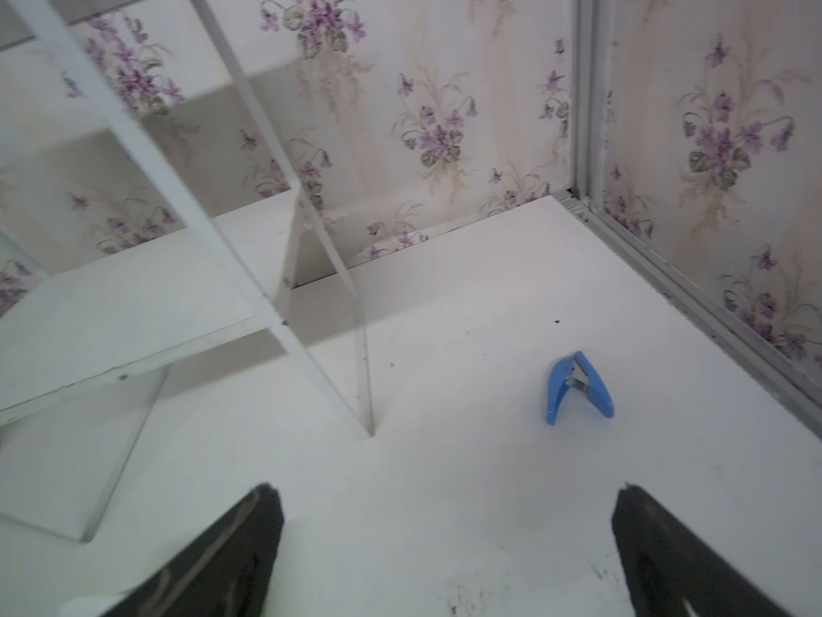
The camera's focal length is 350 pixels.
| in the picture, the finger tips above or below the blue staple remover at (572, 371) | below |
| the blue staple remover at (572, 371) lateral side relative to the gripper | right |
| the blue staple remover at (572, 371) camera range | 308 mm |
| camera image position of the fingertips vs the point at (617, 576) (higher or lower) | higher |
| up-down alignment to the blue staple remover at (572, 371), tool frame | 98 mm down |
